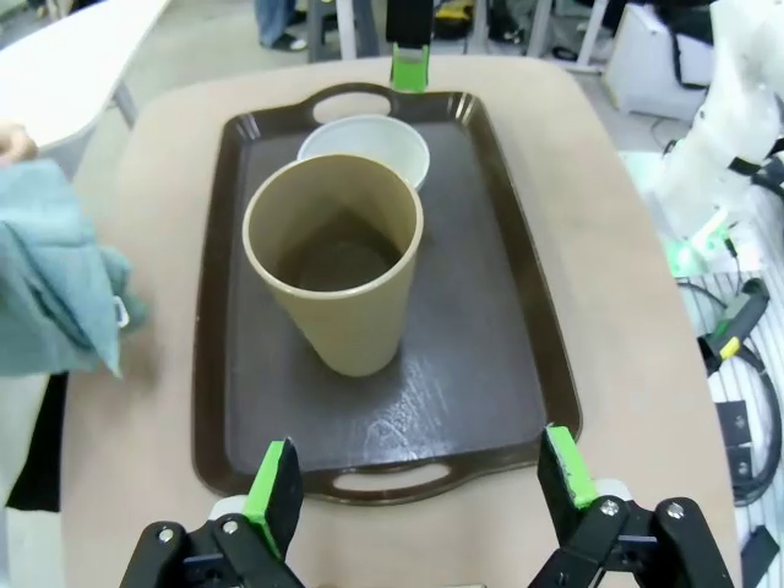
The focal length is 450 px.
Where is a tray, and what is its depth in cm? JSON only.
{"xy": [469, 392], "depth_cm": 33.5}
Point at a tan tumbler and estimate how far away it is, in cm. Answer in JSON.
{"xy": [333, 226], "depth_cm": 27.8}
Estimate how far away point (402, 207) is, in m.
0.233
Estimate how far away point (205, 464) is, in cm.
29.0
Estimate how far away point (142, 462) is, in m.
0.312
